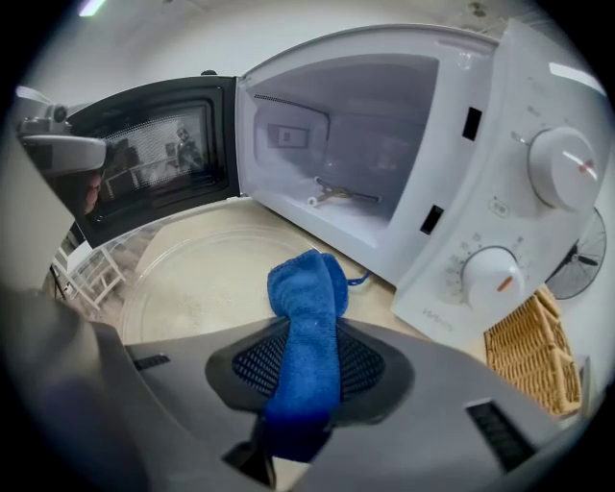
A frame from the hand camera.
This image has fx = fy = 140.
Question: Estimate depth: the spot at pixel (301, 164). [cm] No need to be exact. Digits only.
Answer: 36

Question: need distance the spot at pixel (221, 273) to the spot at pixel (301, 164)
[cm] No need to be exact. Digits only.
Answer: 34

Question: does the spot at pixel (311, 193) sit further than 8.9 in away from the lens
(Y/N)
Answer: Y

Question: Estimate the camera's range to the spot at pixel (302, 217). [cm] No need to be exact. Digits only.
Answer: 21

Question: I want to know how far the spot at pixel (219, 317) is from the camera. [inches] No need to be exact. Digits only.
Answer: 5

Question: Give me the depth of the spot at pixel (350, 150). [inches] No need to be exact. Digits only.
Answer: 14

